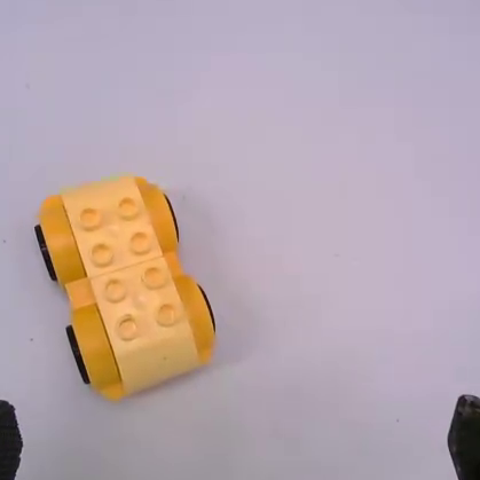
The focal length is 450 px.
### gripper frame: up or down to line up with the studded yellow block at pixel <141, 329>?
down

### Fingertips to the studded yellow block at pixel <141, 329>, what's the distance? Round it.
around 9 cm

